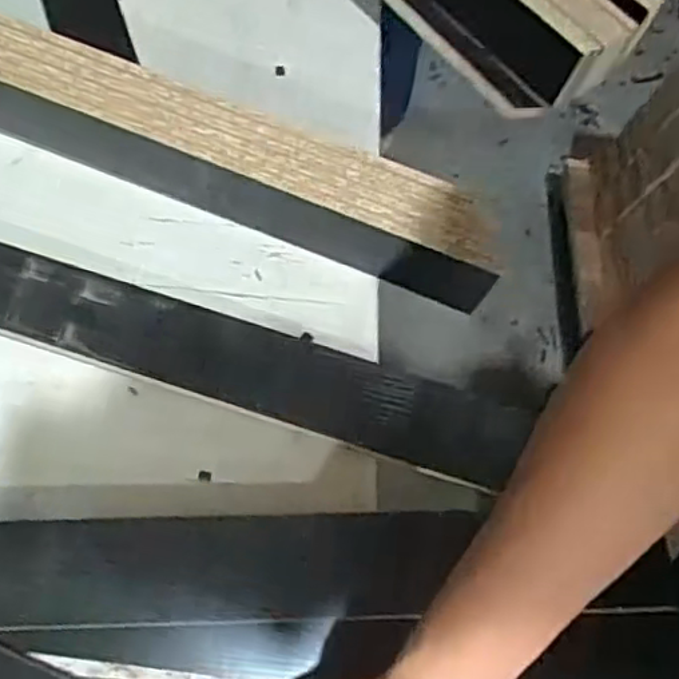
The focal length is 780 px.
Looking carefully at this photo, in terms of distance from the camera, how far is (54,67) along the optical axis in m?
0.727

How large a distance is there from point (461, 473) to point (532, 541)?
0.759 ft

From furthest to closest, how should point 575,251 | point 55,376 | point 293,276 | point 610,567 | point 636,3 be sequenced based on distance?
point 575,251 > point 636,3 > point 293,276 > point 55,376 > point 610,567

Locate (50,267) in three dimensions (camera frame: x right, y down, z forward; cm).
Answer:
(-28.3, -7.0, 73.1)

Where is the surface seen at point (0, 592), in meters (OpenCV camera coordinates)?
(-0.280, 0.209, 0.616)

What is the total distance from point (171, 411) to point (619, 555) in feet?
1.280

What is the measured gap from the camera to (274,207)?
75.6cm

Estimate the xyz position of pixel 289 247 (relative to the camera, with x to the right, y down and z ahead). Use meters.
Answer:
(-0.053, -0.094, 0.795)

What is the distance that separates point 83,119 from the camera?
72.8 centimetres

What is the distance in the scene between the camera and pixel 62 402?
701 mm

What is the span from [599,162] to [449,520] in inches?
38.86

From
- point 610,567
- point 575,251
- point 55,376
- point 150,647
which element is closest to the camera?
point 610,567

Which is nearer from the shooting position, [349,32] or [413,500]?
[413,500]

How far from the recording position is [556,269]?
1.705m

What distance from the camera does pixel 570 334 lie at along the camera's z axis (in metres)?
1.734

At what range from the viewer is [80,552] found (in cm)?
63.5

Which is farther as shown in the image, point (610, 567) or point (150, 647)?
point (150, 647)

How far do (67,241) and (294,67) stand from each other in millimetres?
333

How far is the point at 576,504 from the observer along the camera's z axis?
48.6 cm

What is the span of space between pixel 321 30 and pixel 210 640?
0.688 meters

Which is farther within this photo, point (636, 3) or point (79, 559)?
point (636, 3)

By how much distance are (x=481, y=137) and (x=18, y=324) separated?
1.423 meters

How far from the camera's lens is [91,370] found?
70.9cm
